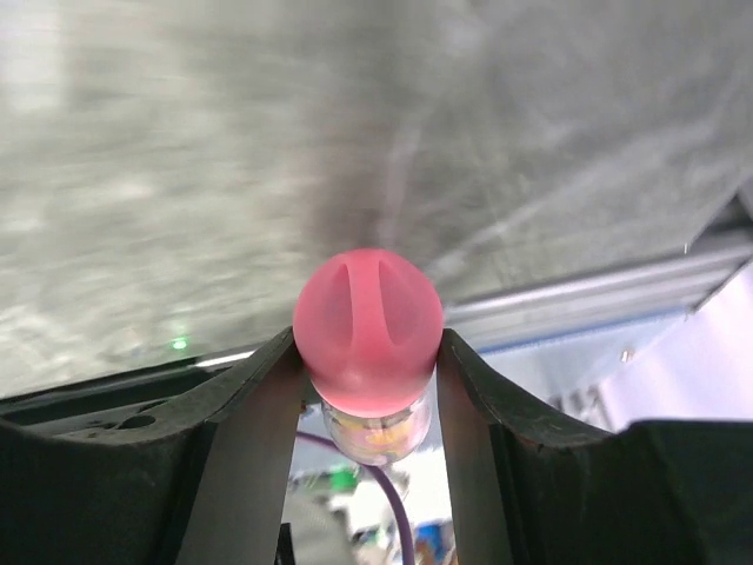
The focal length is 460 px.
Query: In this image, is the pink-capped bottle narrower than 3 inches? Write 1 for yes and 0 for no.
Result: 1
